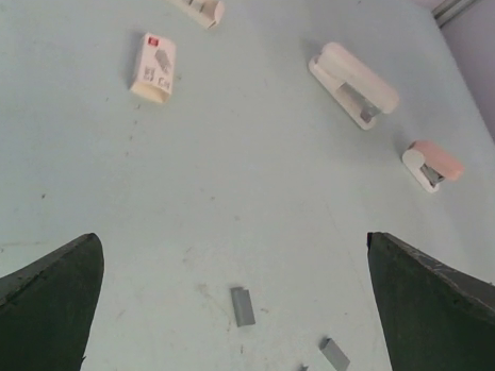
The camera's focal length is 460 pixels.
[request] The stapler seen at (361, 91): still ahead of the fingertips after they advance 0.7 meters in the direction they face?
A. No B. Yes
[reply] A
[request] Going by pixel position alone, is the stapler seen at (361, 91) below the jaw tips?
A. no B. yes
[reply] A
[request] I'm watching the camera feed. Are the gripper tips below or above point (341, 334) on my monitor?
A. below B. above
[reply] B
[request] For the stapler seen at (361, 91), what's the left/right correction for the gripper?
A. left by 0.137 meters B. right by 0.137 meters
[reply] B
